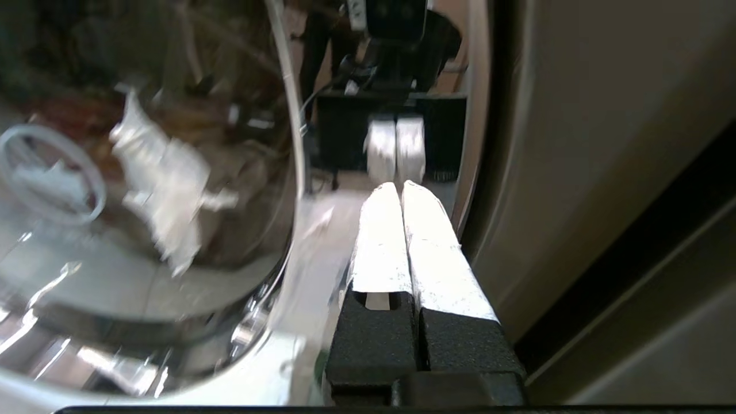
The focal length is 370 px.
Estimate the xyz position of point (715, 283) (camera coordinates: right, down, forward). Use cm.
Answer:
(12.9, 2.8, 13.9)

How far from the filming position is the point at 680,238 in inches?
6.08

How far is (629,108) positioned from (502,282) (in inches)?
3.48

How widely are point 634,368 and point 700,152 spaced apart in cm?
9.5

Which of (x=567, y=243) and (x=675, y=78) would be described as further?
(x=567, y=243)

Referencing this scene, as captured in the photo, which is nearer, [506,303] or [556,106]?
[556,106]

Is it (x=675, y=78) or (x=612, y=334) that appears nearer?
(x=675, y=78)

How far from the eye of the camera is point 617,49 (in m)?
0.113

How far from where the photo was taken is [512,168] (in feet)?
0.465

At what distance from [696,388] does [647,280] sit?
4.4 centimetres

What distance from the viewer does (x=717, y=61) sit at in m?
0.112

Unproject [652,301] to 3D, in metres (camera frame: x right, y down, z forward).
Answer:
(0.122, 0.040, 0.160)

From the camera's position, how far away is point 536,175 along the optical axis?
141 millimetres

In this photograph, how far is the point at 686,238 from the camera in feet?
0.501

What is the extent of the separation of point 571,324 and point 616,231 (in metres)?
0.061

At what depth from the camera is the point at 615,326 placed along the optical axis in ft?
0.570

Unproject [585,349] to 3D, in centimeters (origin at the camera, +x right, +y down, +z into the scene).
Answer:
(10.9, 7.1, 18.7)

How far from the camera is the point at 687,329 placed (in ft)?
0.483

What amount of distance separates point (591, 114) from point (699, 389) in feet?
0.399

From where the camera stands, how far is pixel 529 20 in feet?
0.371
